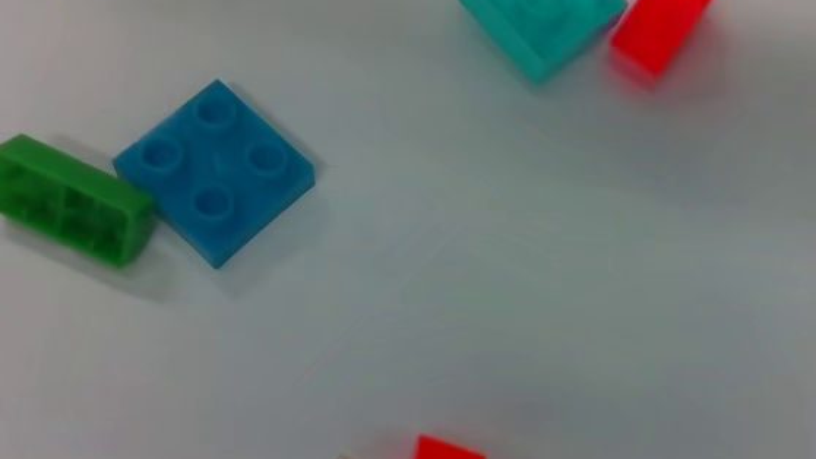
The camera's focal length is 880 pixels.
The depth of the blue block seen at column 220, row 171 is 19.5 centimetres.
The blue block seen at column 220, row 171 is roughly 3.1 centimetres across.
